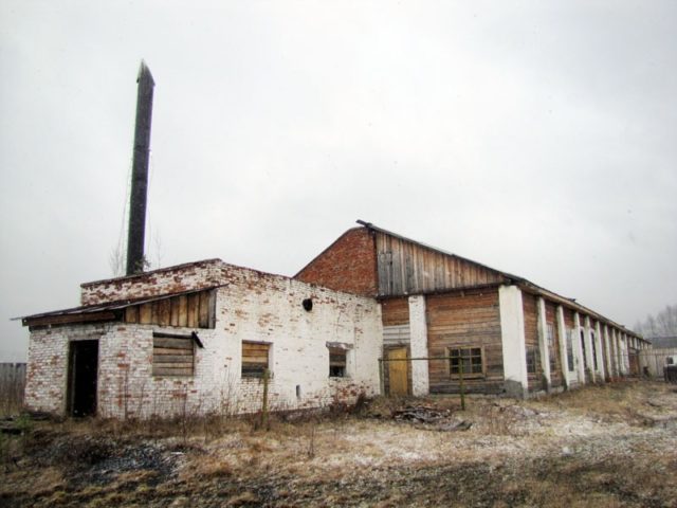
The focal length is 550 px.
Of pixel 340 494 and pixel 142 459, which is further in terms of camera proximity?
pixel 142 459

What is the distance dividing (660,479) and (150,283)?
467 inches

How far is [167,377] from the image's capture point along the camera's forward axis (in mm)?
12164

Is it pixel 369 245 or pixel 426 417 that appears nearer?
pixel 426 417

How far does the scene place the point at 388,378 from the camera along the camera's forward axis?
19625 mm

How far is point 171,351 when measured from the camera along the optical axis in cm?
1245

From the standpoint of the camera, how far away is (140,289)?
14609 mm

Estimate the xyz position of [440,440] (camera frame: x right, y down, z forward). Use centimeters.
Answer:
(207, 379, 1126)

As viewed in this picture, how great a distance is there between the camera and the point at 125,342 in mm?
11695

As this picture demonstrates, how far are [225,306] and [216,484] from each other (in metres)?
6.15

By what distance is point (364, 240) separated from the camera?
833 inches

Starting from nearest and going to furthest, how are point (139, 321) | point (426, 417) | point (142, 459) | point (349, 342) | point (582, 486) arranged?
point (582, 486) < point (142, 459) < point (139, 321) < point (426, 417) < point (349, 342)

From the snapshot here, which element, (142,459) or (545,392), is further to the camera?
(545,392)

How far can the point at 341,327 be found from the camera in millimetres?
17906

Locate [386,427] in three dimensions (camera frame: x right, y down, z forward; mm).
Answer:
(1183, 4252, 13633)

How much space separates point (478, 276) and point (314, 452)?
10.1m

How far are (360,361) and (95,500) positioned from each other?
39.0 feet

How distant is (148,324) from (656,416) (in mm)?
13224

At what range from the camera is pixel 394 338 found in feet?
64.7

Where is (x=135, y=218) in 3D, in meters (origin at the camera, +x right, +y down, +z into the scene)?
(-6.70, -1.17, 18.33)

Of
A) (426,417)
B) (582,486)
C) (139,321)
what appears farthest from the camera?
(426,417)

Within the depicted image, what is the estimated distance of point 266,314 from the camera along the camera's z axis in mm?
14922

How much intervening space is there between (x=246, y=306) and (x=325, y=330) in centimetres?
353
